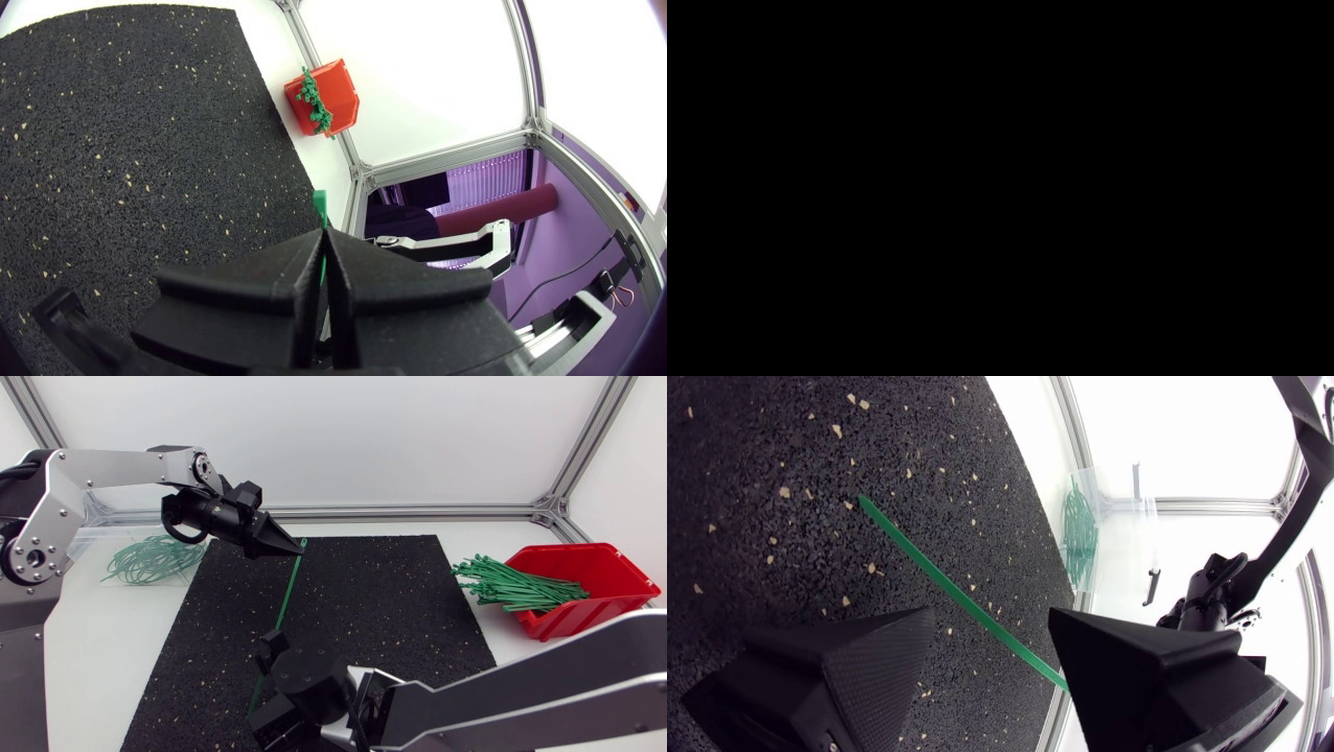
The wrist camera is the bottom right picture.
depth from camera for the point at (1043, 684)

~37.0 cm.

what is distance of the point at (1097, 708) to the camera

~6.9 cm.

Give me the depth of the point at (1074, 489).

~49.5 cm.

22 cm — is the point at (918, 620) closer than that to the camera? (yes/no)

Yes.

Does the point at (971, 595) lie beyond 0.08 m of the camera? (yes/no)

Yes.

